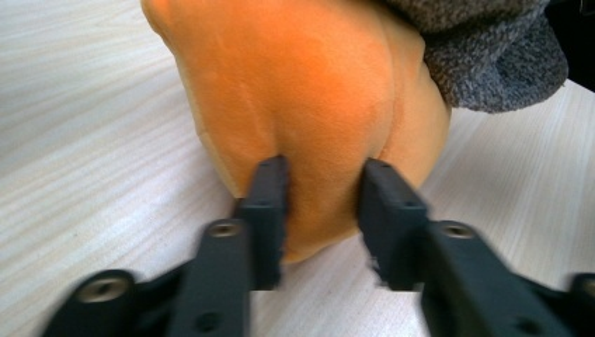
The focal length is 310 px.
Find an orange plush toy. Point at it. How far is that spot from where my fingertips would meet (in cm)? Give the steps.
Where the fingertips would meet: at (325, 186), depth ≈ 11.2 cm
Orange plush toy: at (313, 90), depth ≈ 8.8 cm
Forward = object depth − fingertip depth = 8.8 − 11.2 = -2.4 cm
Right of the fingertips ≈ -0.6 cm
Down from the fingertips ≈ -2.9 cm
Distance = √(forward² + right² + down²) = √((-2.4)² + (-0.6)² + (-2.9)²) = 3.8 cm
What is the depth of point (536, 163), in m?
0.228
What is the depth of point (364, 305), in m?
0.133
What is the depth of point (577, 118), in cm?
28.7
